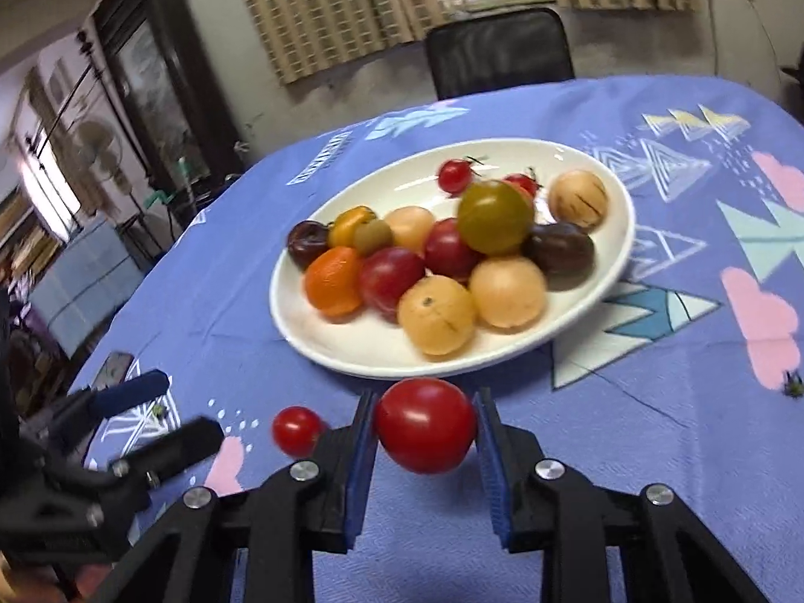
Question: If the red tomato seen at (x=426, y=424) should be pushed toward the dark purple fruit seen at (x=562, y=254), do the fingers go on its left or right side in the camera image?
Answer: left

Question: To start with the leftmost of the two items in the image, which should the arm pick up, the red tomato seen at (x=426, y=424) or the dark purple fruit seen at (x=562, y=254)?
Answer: the red tomato

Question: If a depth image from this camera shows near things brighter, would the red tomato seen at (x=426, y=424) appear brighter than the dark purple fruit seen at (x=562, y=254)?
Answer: yes

